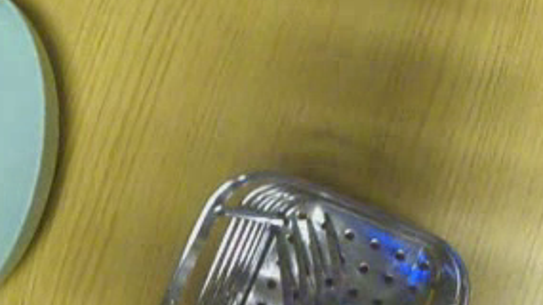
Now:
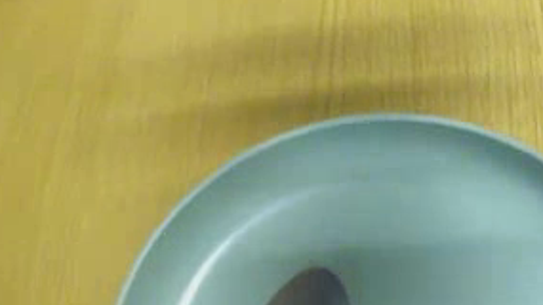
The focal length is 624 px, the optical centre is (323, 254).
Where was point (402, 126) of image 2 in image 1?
out of view
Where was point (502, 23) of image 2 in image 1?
out of view
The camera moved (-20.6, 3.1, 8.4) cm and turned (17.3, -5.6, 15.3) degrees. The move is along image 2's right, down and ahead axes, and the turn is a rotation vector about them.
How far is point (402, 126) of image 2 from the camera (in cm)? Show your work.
Same point in image 1: out of view, so can't triangulate
Estimated depth: about 22.0 cm
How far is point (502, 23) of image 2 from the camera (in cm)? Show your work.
Same point in image 1: out of view, so can't triangulate
Estimated depth: about 24.8 cm
